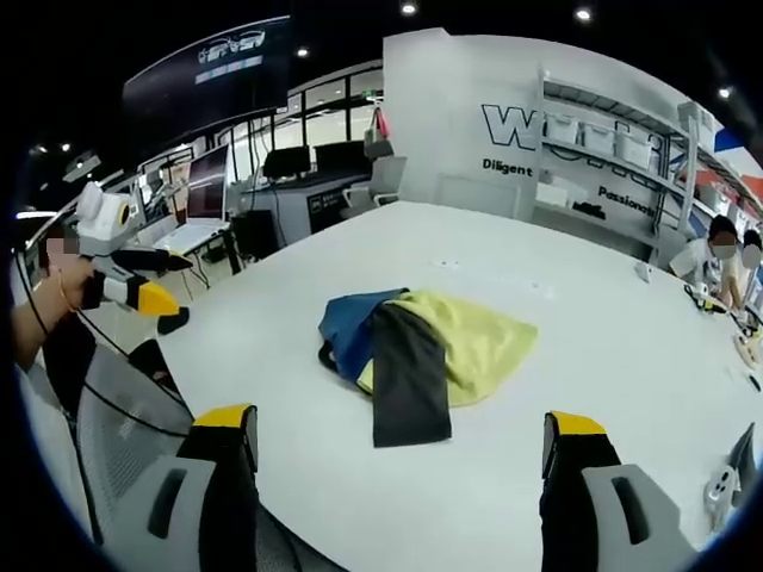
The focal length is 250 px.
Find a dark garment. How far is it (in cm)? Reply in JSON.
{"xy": [411, 416], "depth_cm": 26.7}
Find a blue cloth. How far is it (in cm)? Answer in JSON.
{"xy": [346, 324], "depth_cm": 33.6}
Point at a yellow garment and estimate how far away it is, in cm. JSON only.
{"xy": [485, 344], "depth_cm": 35.8}
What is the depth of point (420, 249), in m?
0.684
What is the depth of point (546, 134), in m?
1.426
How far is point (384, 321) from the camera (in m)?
0.354
